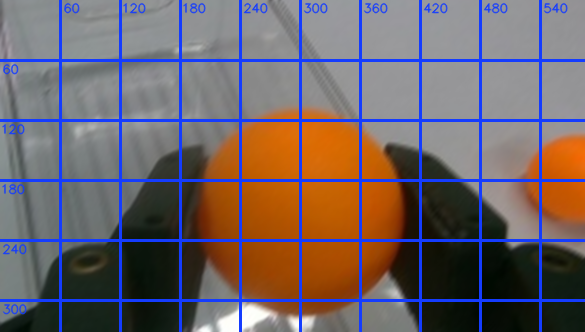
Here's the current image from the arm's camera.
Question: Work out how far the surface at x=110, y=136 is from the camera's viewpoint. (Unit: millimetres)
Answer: Around 213 mm.

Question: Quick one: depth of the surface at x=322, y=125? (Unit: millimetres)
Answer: Somewhere near 77 mm.

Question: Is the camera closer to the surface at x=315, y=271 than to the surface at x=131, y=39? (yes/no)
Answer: Yes.

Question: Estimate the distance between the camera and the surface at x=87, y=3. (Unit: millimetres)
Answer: 208 mm.

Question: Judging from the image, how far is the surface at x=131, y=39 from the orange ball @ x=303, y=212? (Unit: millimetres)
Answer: Best guess: 200 mm.

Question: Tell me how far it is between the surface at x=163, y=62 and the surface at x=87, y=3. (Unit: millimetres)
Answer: Roughly 50 mm in a straight line.

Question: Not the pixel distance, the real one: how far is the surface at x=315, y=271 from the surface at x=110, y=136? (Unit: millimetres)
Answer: Roughly 171 mm in a straight line.

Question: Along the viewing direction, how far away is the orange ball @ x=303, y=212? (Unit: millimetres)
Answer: I'd say 70 mm.

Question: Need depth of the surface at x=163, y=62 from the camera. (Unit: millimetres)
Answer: Looks like 244 mm.

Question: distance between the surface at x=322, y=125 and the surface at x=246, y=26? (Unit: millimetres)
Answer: Approximately 181 mm.

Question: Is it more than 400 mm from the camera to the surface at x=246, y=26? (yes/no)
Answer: No.

